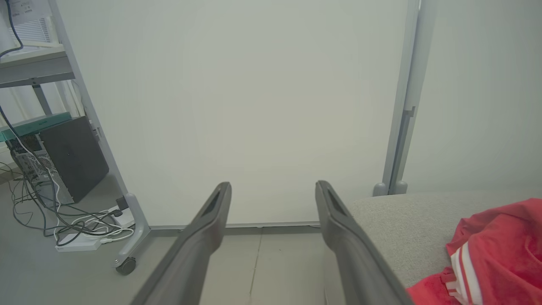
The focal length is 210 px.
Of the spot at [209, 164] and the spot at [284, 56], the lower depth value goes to the spot at [284, 56].
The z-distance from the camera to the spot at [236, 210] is 81.8 centimetres.
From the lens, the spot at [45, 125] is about 114.0 centimetres away.
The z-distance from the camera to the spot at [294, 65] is 58.8 centimetres.
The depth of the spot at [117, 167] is 75.8 centimetres.
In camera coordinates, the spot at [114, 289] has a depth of 70.1 centimetres.
